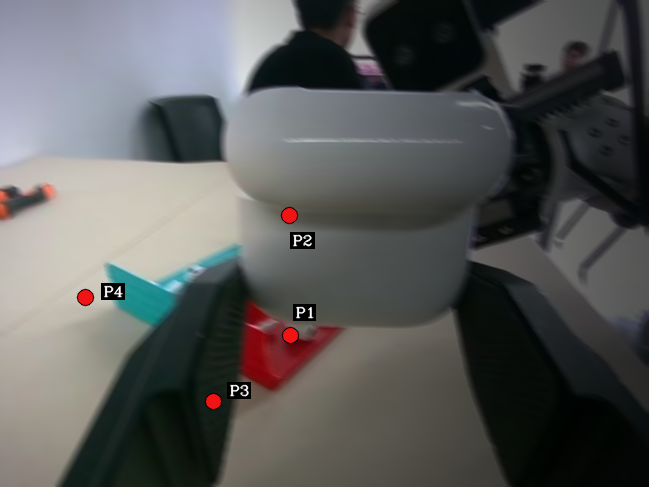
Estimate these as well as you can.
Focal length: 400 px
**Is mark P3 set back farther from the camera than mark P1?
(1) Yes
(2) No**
(2)

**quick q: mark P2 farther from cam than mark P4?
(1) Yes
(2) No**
(2)

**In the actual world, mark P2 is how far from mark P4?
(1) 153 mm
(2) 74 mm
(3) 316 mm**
(3)

